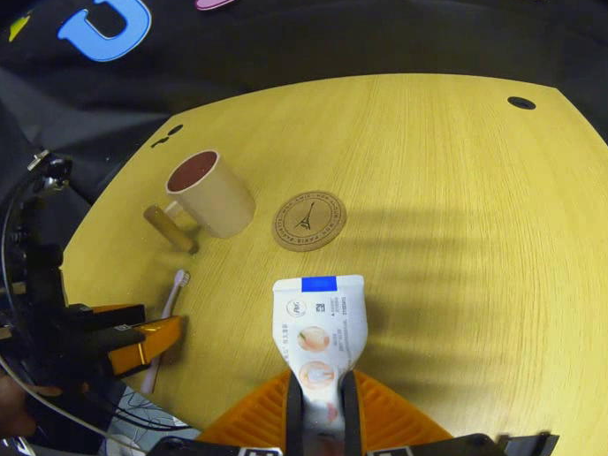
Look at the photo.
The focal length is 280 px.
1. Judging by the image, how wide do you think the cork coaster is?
3.7 in
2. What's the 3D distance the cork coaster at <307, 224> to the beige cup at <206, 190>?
5.0 in
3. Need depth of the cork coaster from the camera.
13.2 in
